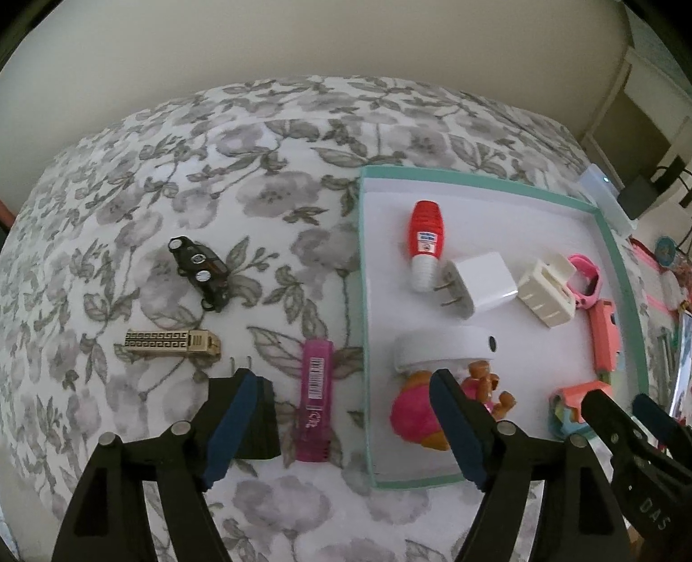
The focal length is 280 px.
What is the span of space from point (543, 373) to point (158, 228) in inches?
14.51

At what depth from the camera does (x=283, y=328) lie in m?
0.19

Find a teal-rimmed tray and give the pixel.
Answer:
(370,306)

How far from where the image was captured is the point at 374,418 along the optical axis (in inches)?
6.28

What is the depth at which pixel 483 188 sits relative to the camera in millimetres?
225

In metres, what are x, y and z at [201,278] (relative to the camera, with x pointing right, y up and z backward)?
(-0.097, 0.003, -0.168)

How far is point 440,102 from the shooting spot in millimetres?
323

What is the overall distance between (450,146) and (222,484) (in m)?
0.37

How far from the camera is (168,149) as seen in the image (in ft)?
0.94

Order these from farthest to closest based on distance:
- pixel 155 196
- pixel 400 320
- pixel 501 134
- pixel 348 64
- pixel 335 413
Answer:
pixel 348 64
pixel 501 134
pixel 155 196
pixel 400 320
pixel 335 413

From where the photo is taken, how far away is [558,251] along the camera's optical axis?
0.22 metres

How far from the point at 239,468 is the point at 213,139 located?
345 millimetres

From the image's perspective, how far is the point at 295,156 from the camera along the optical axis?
0.26 meters

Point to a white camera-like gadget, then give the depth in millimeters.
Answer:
[450,346], 135 millimeters

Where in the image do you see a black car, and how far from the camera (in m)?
[201, 271], 0.172 m

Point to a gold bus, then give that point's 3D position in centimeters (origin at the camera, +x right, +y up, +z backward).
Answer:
(171, 342), at (-12.3, -4.2, -16.3)

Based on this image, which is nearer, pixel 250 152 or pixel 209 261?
pixel 209 261

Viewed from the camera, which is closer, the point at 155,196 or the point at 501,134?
the point at 155,196

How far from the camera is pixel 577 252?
21.8cm

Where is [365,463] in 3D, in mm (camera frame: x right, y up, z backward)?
(13, -116, -148)

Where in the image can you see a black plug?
(257, 418)

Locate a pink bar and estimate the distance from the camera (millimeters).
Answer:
[317,404], 156 millimeters

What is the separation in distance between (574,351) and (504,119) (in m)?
0.35
